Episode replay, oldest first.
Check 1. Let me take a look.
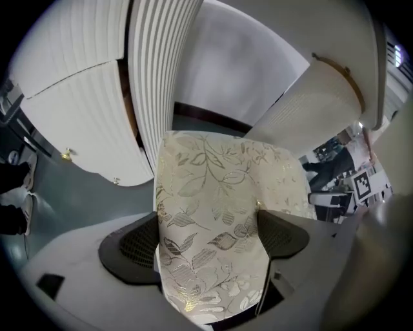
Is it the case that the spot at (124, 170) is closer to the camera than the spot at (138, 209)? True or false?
True
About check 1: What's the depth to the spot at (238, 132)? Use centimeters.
85.9 centimeters
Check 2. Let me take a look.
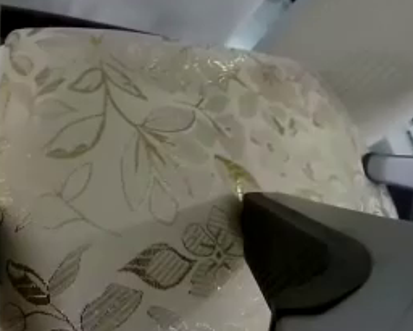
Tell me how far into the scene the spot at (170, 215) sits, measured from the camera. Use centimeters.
10.8 centimeters
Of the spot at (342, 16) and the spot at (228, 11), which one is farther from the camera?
The spot at (228, 11)
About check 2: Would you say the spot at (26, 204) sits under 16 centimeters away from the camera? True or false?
True
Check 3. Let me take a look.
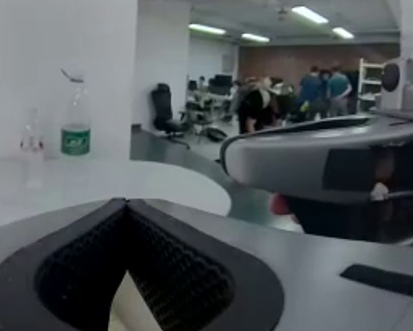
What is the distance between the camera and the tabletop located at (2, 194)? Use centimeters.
50.9 centimeters
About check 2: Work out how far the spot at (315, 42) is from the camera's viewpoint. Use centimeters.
34.5 centimeters
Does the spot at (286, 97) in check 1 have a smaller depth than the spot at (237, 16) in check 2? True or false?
True
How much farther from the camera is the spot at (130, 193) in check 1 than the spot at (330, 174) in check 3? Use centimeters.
24.0 centimeters
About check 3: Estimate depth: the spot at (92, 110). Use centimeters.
84.7 centimeters
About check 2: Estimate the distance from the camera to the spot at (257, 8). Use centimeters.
68.5 centimeters
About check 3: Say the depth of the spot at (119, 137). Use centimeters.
97.7 centimeters
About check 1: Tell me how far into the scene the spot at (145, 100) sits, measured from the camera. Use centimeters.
14.3 centimeters
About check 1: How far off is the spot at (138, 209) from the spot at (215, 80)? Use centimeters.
80.9 centimeters
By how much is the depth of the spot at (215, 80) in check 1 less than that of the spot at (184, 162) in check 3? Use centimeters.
282.0 centimeters
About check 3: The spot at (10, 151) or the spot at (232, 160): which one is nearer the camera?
The spot at (232, 160)
